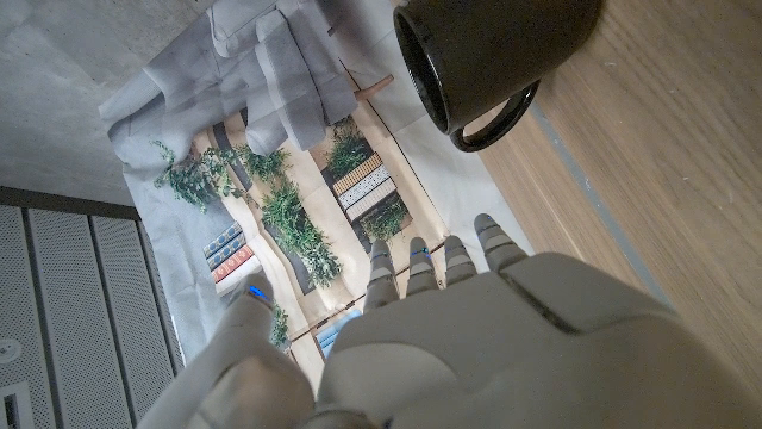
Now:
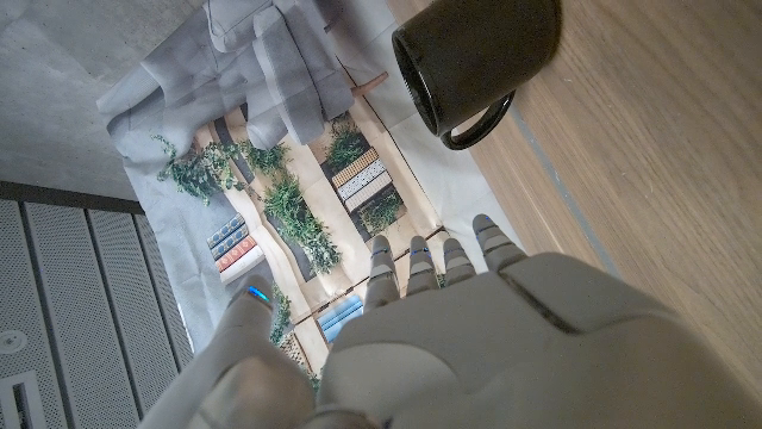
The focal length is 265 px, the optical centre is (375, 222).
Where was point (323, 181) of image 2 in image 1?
[323, 189]
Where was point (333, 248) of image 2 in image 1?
[334, 259]
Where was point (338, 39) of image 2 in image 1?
[342, 42]
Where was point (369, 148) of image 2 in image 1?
[373, 154]
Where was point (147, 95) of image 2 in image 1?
[148, 101]
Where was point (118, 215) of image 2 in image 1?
[122, 222]
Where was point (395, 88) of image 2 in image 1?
[401, 92]
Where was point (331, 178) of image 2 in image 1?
[332, 185]
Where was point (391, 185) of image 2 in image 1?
[395, 193]
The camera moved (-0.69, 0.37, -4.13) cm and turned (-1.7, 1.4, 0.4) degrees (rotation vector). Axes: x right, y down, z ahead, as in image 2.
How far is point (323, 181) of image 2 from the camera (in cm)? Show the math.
In image 1: (323, 189)
Lens distortion: small
With the camera's turn undone = (323, 189) rotated by (1.7, -1.4, -0.4) degrees = (316, 181)
Shift in x = 316 - 323 = -7 px, too small to triangulate
Estimated depth ~ 66.3 cm
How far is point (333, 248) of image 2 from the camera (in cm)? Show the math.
In image 1: (334, 259)
Lens distortion: small
With the camera's turn undone = (334, 259) rotated by (1.7, -1.4, -0.4) degrees = (328, 251)
Shift in x = 328 - 333 = -5 px, too small to triangulate
Estimated depth ~ 67.1 cm
